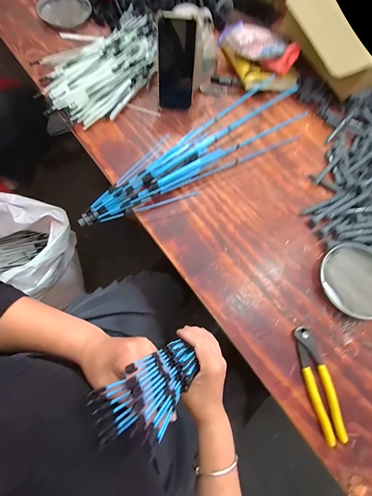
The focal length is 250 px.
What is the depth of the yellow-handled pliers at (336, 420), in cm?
40.3
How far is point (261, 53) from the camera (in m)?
0.56
